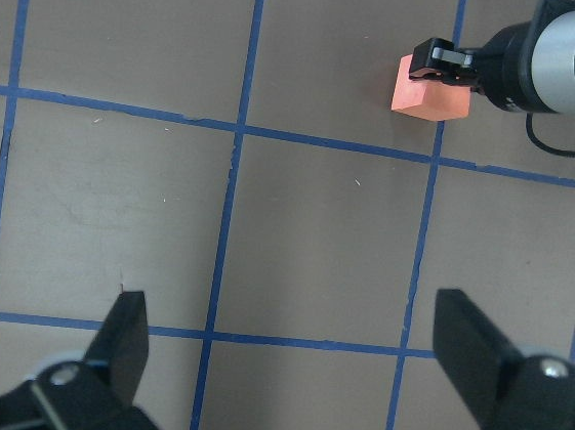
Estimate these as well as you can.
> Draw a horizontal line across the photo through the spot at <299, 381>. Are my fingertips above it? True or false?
True.
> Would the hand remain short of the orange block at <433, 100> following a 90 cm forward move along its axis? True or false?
false
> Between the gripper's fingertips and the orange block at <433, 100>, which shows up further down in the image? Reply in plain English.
The gripper's fingertips are further down in the image.
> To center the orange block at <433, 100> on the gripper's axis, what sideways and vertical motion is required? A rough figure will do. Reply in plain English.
Needs 17 cm right and 5 cm up to point at the orange block at <433, 100>.
